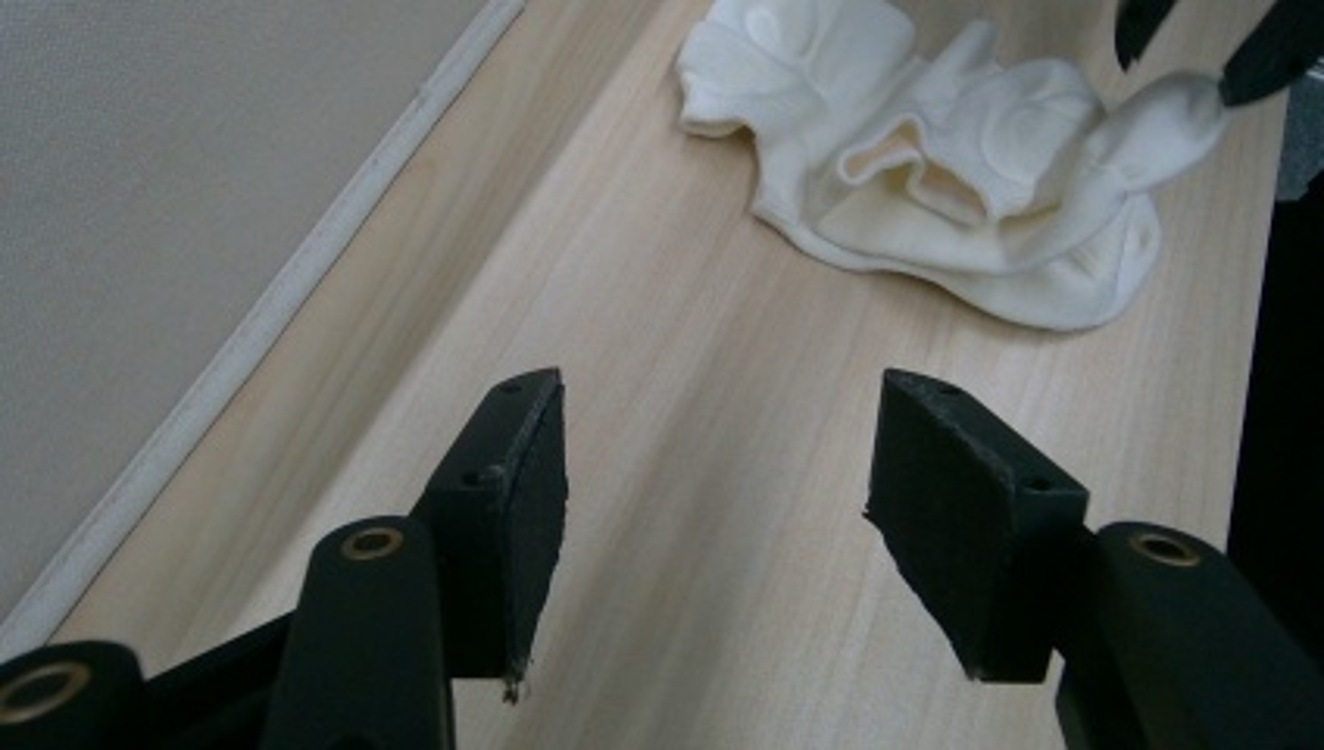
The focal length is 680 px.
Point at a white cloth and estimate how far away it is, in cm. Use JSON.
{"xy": [953, 170], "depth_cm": 18.1}
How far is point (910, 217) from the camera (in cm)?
19.3
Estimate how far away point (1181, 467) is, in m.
0.18
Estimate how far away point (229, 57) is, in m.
0.13
